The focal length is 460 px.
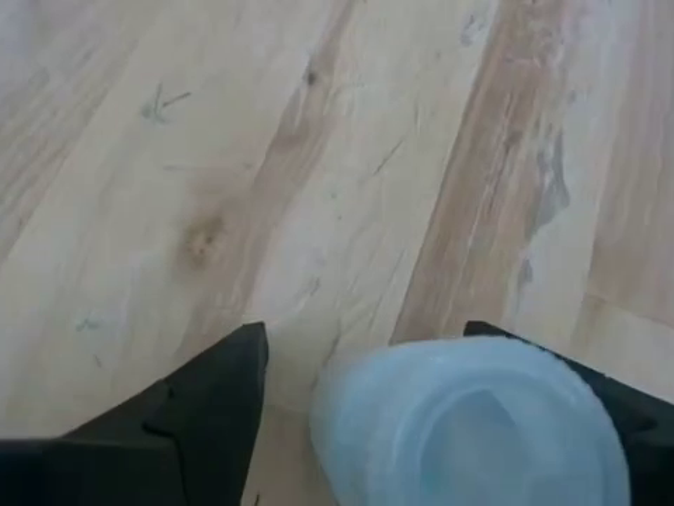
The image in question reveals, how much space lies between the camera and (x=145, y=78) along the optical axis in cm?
11.3

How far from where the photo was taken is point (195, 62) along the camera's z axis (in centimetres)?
11.5

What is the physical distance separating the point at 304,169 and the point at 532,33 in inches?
3.07

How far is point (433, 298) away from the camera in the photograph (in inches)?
4.37

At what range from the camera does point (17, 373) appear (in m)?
0.095

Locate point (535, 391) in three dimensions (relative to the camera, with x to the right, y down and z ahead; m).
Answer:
(0.033, 0.023, 0.075)

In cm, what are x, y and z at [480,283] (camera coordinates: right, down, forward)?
(3.6, 0.7, 11.3)

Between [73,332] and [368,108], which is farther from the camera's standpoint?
[368,108]

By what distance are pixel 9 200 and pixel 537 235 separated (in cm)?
12.8

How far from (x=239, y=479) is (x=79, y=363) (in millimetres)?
45

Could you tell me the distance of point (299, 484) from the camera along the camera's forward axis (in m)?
0.099

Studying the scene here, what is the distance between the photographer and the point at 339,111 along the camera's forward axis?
0.118 m

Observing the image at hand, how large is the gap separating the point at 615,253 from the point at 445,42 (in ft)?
0.237

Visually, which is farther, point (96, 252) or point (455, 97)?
point (455, 97)

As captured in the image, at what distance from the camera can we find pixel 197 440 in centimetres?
6.4

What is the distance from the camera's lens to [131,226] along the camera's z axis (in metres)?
0.105

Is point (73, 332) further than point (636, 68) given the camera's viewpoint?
No
